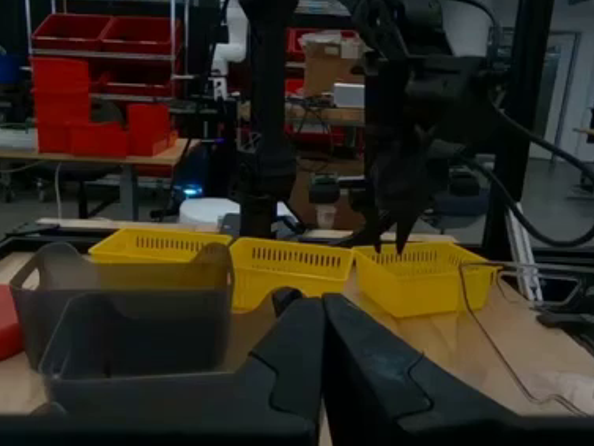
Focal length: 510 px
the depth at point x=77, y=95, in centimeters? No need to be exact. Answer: 212 centimeters.
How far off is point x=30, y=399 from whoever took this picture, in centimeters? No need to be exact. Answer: 41 centimeters.
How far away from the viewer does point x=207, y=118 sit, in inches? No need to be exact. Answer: 101 inches.
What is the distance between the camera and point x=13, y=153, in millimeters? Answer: 2083 millimeters.
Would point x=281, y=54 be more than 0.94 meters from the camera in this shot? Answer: No.
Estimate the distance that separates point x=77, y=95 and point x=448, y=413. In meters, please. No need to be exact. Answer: 2.33 meters.
